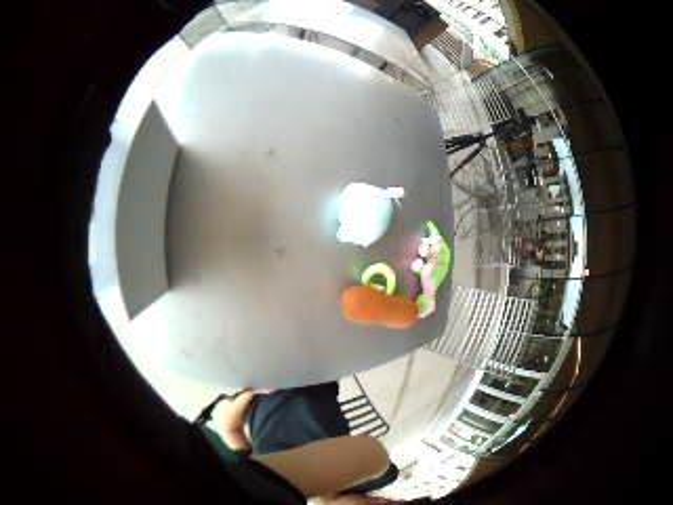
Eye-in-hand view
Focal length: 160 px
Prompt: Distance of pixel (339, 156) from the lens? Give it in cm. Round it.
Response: I'd say 36 centimeters.

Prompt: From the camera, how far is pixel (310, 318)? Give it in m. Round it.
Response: I'd estimate 0.34 meters.

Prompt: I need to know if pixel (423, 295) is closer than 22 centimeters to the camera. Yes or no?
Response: No

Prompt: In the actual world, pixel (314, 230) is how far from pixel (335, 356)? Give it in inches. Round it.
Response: It comes to 13 inches.

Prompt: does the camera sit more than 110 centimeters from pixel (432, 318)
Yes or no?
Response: No

